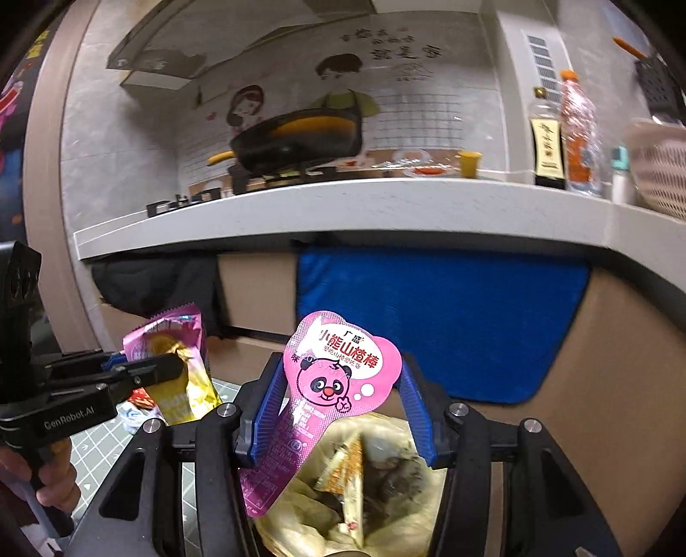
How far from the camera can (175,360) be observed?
0.497ft

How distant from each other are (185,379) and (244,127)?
1023mm

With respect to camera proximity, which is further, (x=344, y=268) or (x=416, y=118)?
(x=416, y=118)

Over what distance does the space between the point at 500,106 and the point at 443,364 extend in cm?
79.7

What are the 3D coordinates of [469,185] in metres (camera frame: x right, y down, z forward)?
(0.122, -0.101, 0.217)

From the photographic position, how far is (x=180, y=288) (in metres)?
0.41

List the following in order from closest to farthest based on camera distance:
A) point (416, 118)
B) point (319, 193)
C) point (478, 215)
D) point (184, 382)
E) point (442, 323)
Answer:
1. point (184, 382)
2. point (478, 215)
3. point (319, 193)
4. point (442, 323)
5. point (416, 118)

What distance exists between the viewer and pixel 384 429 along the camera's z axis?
342 millimetres

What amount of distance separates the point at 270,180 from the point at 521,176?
634mm

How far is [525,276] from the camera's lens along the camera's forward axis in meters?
0.24

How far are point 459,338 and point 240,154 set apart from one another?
1.905 ft

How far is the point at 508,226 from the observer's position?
0.712ft

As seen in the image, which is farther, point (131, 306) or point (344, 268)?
point (131, 306)

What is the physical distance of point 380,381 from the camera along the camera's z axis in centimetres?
10.5

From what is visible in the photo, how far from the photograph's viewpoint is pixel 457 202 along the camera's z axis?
0.744 ft

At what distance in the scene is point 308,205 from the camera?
0.28 metres

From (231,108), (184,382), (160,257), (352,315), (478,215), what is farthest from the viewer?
(231,108)

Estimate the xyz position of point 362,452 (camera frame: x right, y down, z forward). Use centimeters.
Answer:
(3.3, 25.2, 35.6)

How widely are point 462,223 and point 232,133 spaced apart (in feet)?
3.36

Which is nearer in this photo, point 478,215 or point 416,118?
point 478,215

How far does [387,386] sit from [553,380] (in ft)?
1.12

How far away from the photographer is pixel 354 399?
0.10 meters

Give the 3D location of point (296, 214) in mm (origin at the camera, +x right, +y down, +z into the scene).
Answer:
(-50, -86, 284)
